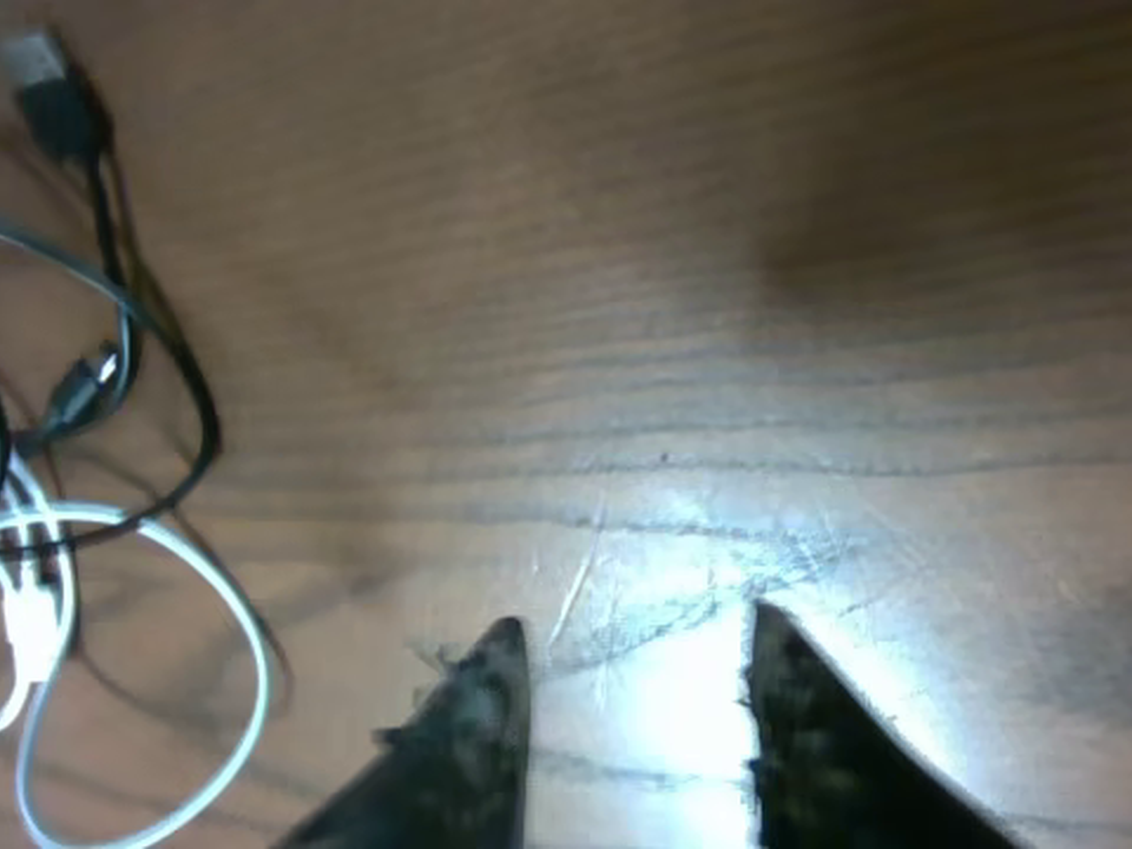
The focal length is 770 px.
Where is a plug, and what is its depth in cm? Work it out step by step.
Pixel: (57, 102)
Opposite edges: (24, 113), (87, 81)
Size in the image = sqrt((87 - 24)^2 + (113 - 81)^2) = 71 px
Actual size ≈ 1.7 cm
Depth = focal length * actual size / size in the image = 770 * 1.7 / 71 = 18.4 cm
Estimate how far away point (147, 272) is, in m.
0.194
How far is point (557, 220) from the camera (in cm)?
16.3
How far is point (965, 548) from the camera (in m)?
0.154
